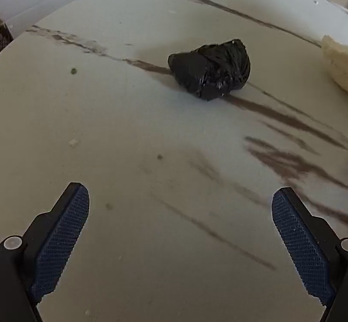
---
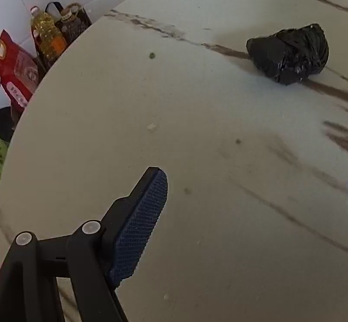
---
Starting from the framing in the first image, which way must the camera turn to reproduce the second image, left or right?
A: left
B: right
A
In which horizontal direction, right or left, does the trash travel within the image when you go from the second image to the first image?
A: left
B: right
A
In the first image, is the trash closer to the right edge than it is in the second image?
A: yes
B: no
B
